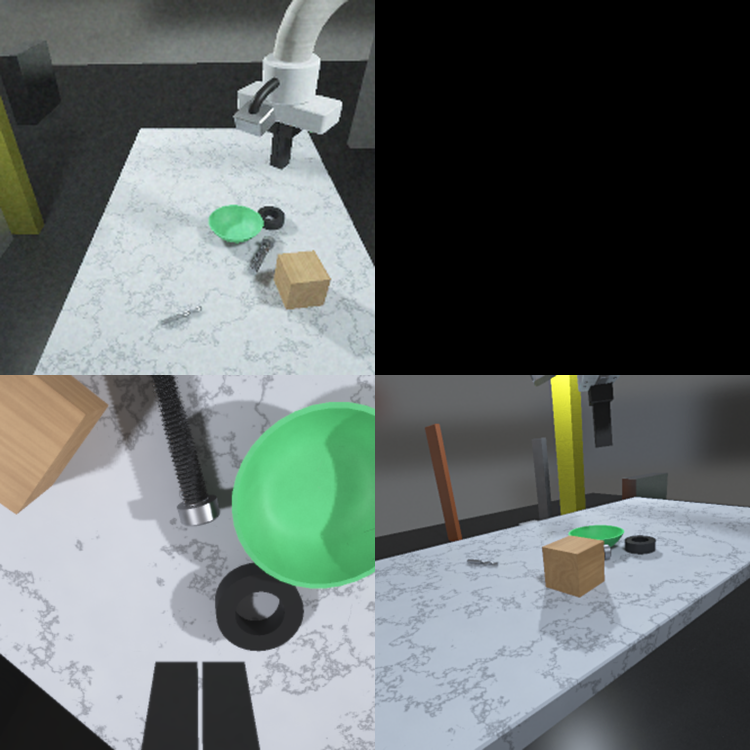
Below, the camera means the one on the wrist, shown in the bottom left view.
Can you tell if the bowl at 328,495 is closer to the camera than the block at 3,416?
No

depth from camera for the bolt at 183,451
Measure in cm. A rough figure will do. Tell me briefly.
Close to 26 cm.

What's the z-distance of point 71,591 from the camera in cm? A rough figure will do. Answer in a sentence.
Point 71,591 sits about 31 cm away.

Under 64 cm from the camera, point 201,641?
Yes

